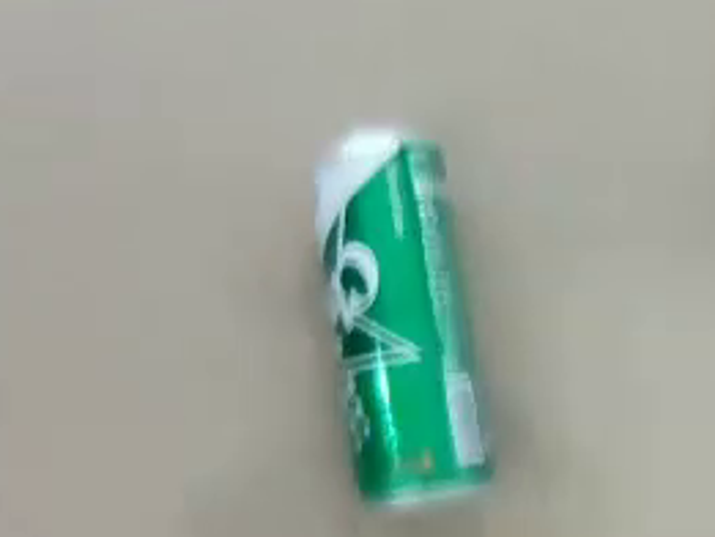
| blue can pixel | not in this picture |
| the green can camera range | 34.6 centimeters |
